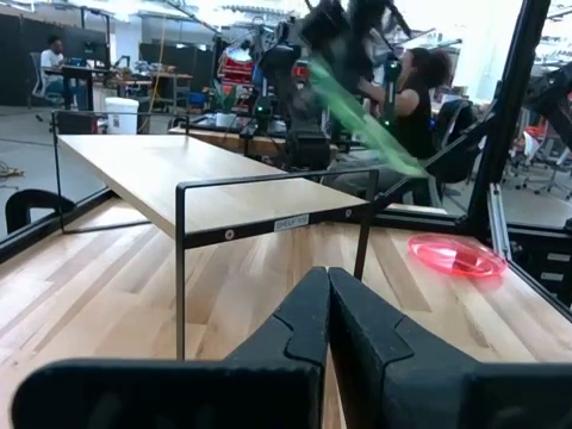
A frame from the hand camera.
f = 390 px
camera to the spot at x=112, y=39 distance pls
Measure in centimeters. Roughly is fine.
460
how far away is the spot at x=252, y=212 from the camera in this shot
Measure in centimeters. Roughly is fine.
32
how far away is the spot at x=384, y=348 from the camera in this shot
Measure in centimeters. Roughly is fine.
6
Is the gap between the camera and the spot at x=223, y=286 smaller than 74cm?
yes
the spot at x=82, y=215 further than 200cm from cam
no
